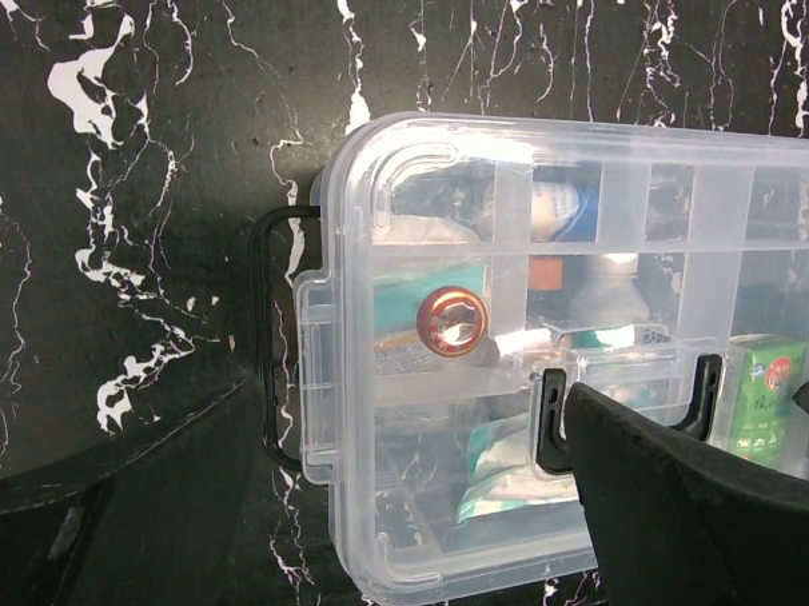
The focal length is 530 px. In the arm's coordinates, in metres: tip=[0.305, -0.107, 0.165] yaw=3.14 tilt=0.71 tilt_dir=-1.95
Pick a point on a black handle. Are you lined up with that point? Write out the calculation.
Black handle: at (552, 422)
Where the gripper would land if it went straight down: (388, 363)
Offset right in the picture: about 0.057 m
Offset up in the picture: about -0.023 m
Picture right, in the arm's axes = (cos(yaw), sin(yaw)) = (cos(3.14), sin(3.14)) = (-1.000, 0.002)
Picture up, in the arm's axes = (-sin(yaw), cos(yaw)) = (-0.002, -1.000)
Move = offset right * picture right + offset up * picture up = 0.057 * (-1.000, 0.002) + (-0.023) * (-0.002, -1.000) = (-0.057, 0.023) m
Target = tip + move = (0.305, -0.107) + (-0.057, 0.023) = (0.248, -0.084) m
Length of the move = sqrt((-0.057)^2 + 0.023^2) = 0.061 m
Lined up (within 0.02 m)? 0.061 >= 0.02, so no
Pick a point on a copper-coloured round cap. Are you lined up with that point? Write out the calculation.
Copper-coloured round cap: at (451, 321)
Where the gripper would land if it went straight down: (388, 363)
Offset right in the picture: about 0.022 m
Offset up in the picture: about 0.014 m
Picture right, in the arm's axes = (cos(yaw), sin(yaw)) = (cos(3.14), sin(3.14)) = (-1.000, 0.002)
Picture up, in the arm's axes = (-sin(yaw), cos(yaw)) = (-0.002, -1.000)
Move = offset right * picture right + offset up * picture up = 0.022 * (-1.000, 0.002) + 0.014 * (-0.002, -1.000) = (-0.022, -0.014) m
Target = tip + move = (0.305, -0.107) + (-0.022, -0.014) = (0.283, -0.121) m
Length of the move = sqrt((-0.022)^2 + (-0.014)^2) = 0.026 m
Lined up (within 0.02 m)? 0.026 >= 0.02, so no
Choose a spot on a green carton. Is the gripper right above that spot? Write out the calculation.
Green carton: at (765, 390)
Where the gripper would land if it went straight down: (388, 363)
Offset right in the picture: about 0.160 m
Offset up in the picture: about -0.023 m
Picture right, in the arm's axes = (cos(yaw), sin(yaw)) = (cos(3.14), sin(3.14)) = (-1.000, 0.002)
Picture up, in the arm's axes = (-sin(yaw), cos(yaw)) = (-0.002, -1.000)
Move = offset right * picture right + offset up * picture up = 0.160 * (-1.000, 0.002) + (-0.023) * (-0.002, -1.000) = (-0.160, 0.023) m
Target = tip + move = (0.305, -0.107) + (-0.160, 0.023) = (0.145, -0.084) m
Length of the move = sqrt((-0.160)^2 + 0.023^2) = 0.162 m
Lined up (within 0.02 m)? 0.162 >= 0.02, so no
